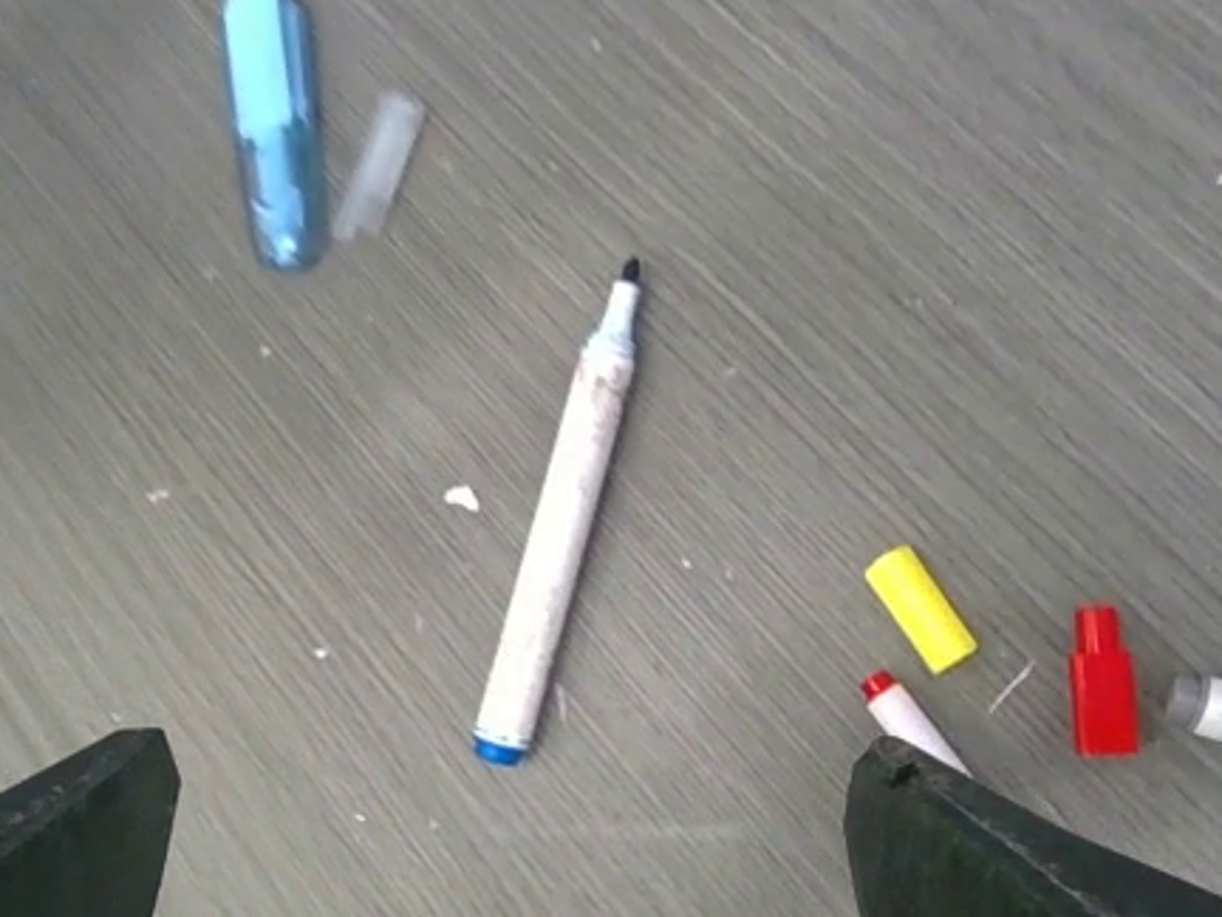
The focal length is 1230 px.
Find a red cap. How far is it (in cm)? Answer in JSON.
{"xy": [1107, 728], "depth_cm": 27.1}
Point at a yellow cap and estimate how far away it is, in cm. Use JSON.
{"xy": [900, 578], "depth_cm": 29.4}
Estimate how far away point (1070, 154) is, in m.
0.291
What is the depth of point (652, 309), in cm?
32.9
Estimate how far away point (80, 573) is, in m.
0.397
